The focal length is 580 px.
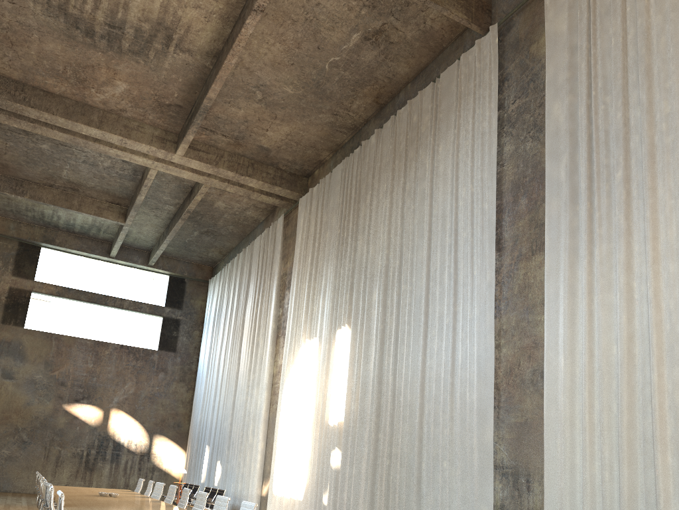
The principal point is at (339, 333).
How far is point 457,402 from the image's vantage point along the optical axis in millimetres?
8620

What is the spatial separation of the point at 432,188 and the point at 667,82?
429 cm

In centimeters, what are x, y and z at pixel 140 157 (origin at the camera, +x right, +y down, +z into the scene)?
(-505, -447, 1477)

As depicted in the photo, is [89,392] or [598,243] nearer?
[598,243]

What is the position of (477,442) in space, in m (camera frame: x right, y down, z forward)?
(1.91, 1.50, 8.03)

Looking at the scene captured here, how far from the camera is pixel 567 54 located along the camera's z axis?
7856 mm

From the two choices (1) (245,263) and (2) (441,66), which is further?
(1) (245,263)

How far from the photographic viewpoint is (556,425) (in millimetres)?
6924

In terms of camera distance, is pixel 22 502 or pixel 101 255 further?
pixel 101 255

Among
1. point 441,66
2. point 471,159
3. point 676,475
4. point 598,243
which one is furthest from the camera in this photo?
point 441,66

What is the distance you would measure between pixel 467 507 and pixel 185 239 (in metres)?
16.3

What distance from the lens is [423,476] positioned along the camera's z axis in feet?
29.6

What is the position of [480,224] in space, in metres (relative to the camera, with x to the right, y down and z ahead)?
(2.14, -1.65, 8.85)

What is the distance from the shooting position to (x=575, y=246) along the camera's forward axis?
7213 millimetres

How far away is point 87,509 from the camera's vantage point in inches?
274

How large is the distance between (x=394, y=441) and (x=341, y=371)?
2627mm

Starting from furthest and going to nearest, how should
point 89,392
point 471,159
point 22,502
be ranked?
1. point 89,392
2. point 22,502
3. point 471,159

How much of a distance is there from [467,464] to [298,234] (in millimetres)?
9200

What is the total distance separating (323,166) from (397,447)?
338 inches

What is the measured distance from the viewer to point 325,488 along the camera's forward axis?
38.3 feet

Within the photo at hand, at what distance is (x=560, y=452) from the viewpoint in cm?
678

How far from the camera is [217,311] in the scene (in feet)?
70.5

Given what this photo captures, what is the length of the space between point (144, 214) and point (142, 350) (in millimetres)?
5647
